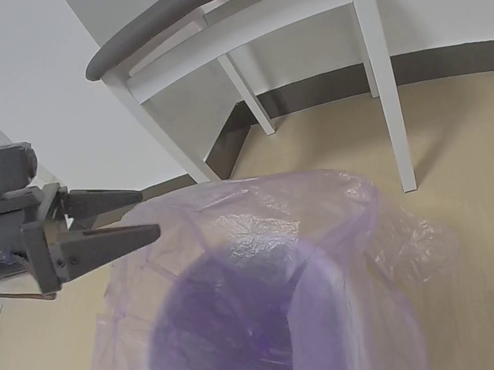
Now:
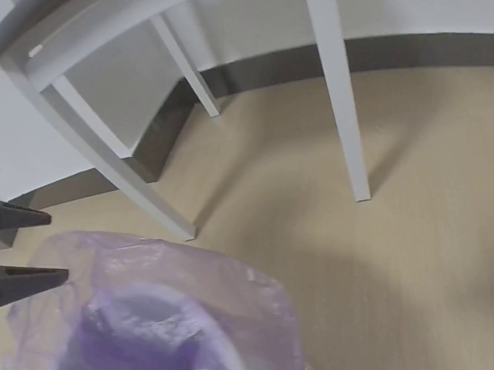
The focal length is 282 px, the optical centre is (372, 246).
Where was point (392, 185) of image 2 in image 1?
[434, 176]
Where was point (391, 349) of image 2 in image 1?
[444, 312]
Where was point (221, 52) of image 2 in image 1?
[273, 78]
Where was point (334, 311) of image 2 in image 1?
[392, 284]
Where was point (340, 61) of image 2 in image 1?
[388, 75]
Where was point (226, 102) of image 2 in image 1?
[280, 121]
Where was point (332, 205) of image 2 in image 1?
[384, 198]
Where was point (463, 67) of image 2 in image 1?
[488, 72]
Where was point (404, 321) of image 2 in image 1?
[453, 288]
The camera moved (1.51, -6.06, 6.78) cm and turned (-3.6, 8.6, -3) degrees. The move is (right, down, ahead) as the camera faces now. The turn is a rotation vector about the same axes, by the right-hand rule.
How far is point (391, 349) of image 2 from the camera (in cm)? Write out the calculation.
Match in image 1: (444, 312)
Lens distortion: small
Corrected for the turn = (444, 312) rotated by (3.6, -8.6, 3) degrees = (397, 295)
Parallax in y = 295 − 349 = -54 px
Pixels from centre = 295 − 246 = 49 px
Depth = (focal length × move down − pixels from centre × move ahead) ÷ parallax = (282 × (-6.06) − 49 × 6.78) ÷ (-54) = (-1708.92 − 332.22) ÷ (-54) = -2041.14 ÷ (-54) = 37.8 cm
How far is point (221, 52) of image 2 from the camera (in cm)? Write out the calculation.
Match in image 1: (273, 78)
Lens distortion: too large to triangulate
Depth by eye ≈ 56.3 cm
